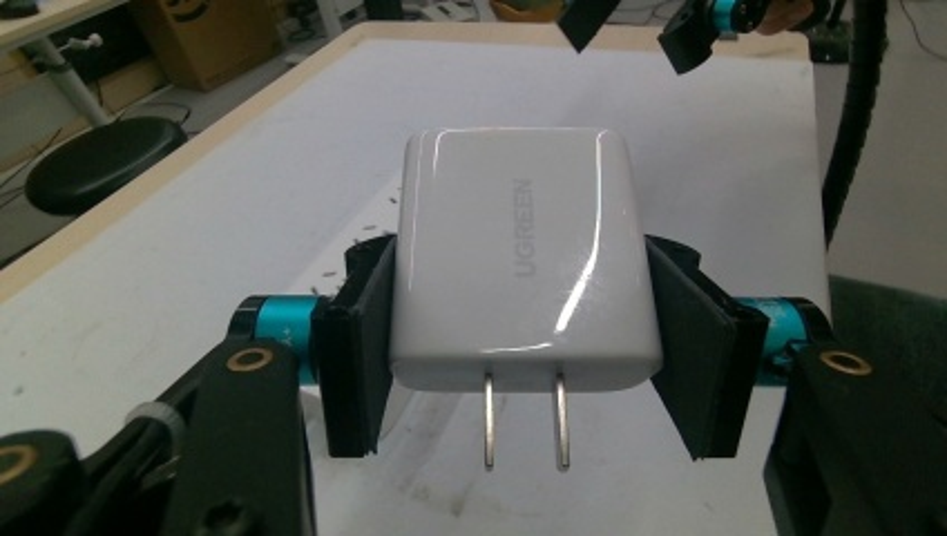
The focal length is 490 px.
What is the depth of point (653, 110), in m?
0.424
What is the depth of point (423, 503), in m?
0.212
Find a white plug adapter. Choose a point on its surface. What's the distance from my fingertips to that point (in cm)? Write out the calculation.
Where the fingertips would meet: pixel (515, 300), depth ≈ 11.4 cm
White plug adapter: pixel (523, 302), depth ≈ 8.9 cm
Forward = object depth - fingertip depth = 8.9 - 11.4 = -2.5 cm
Right of the fingertips ≈ 0.0 cm
Down from the fingertips ≈ -0.1 cm
Distance = √(forward² + right² + down²) = √((-2.5)² + 0.0² + (-0.1)²) = 2.5 cm
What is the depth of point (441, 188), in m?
0.103
